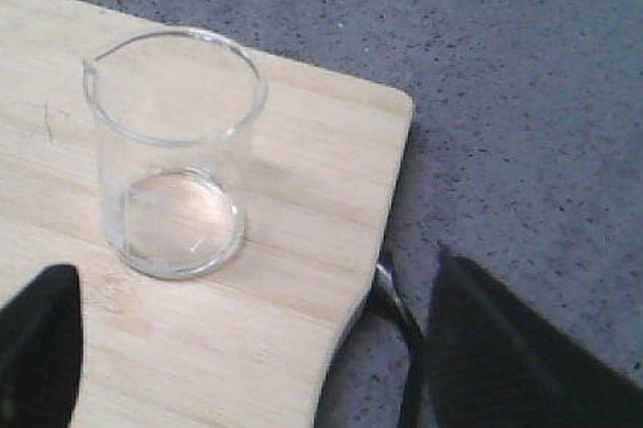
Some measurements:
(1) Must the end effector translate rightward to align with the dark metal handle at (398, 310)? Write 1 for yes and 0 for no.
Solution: 1
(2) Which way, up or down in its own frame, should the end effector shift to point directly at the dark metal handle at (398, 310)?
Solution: It's down.
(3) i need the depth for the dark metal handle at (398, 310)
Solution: Estimated at 23.4 centimeters.
